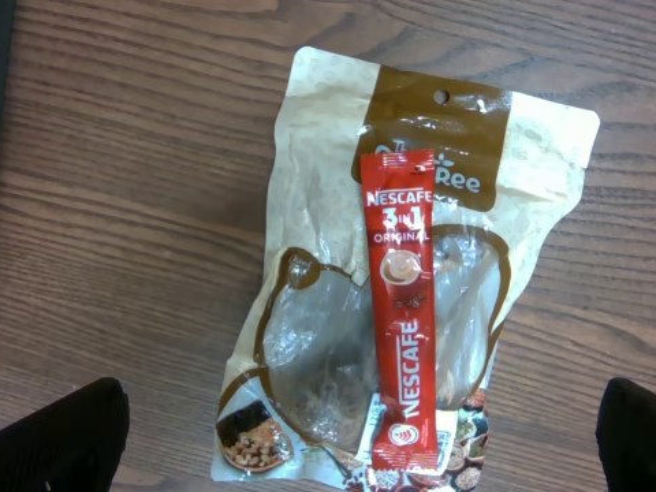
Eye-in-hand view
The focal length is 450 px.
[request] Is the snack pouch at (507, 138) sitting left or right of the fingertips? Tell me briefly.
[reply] Hmm, right.
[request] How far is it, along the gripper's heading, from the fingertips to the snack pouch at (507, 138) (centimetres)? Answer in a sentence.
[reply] The snack pouch at (507, 138) is 15 cm ahead.
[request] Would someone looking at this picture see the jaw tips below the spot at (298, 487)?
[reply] No.
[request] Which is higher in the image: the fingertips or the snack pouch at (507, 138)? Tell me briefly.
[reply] The snack pouch at (507, 138) is higher in the image.
